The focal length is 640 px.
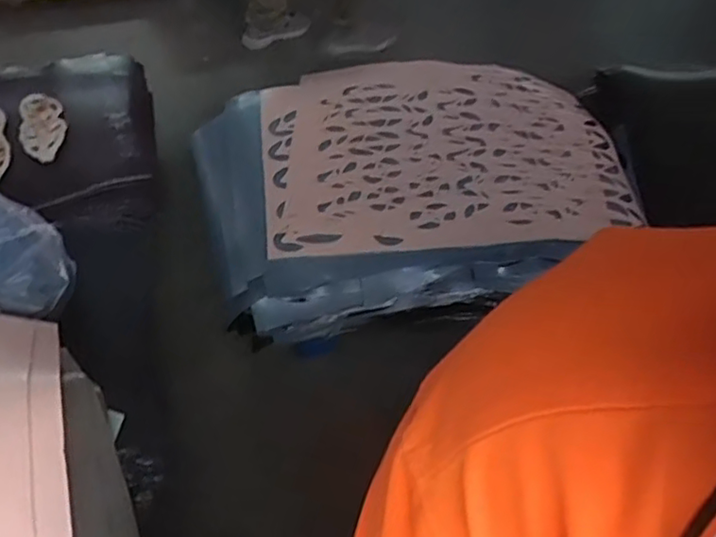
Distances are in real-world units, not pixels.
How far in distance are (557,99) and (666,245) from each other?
4.410ft

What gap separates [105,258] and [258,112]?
502 millimetres

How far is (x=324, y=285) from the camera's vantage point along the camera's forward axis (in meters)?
1.36

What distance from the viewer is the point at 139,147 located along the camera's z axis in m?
1.67

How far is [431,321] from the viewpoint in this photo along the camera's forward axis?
1481 mm

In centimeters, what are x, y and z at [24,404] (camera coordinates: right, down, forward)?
(-33.1, 13.4, 63.8)

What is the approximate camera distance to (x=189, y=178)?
155.4 cm

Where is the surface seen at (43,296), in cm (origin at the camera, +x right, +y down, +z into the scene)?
(-53.6, 4.8, 110.0)

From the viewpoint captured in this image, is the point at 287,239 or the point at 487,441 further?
the point at 287,239

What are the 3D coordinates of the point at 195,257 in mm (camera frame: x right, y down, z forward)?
(-371, -25, 1467)

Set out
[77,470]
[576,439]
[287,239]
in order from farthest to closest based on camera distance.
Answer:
[287,239] → [77,470] → [576,439]

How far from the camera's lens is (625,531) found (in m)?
0.18

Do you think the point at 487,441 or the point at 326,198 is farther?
the point at 326,198

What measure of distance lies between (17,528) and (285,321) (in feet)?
2.80

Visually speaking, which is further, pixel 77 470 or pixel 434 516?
pixel 77 470

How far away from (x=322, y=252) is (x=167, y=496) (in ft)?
1.83

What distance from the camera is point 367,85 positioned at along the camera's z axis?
4.945ft

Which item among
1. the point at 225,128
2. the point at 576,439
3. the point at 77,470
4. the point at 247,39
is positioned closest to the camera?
the point at 576,439

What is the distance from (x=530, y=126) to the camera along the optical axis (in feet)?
4.73

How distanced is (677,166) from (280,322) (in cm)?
93.9

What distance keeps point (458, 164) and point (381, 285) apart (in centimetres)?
32.6

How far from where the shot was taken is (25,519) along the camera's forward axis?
566 millimetres

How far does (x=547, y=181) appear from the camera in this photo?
1.40 metres
